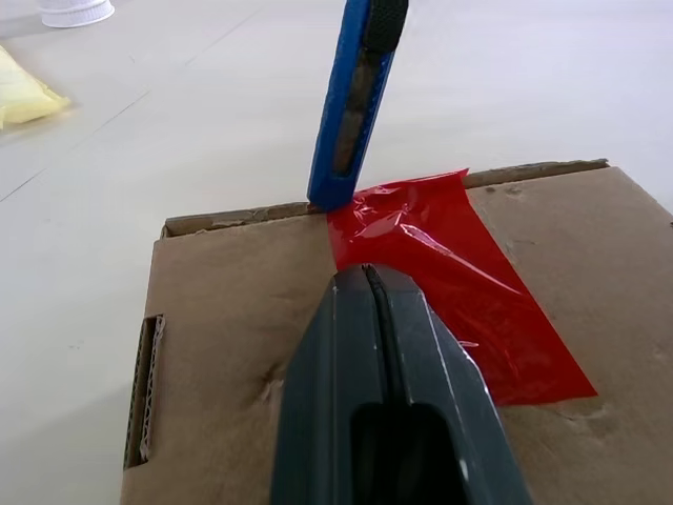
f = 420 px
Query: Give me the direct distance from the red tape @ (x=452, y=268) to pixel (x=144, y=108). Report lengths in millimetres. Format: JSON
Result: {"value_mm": 305}
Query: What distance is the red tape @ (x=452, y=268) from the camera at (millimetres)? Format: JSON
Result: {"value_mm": 108}
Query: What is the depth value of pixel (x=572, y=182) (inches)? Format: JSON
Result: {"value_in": 5.2}
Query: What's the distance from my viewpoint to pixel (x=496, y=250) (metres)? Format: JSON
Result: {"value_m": 0.114}
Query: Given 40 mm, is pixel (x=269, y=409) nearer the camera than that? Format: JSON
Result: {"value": false}
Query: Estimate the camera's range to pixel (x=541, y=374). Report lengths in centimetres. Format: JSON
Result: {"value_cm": 8.9}
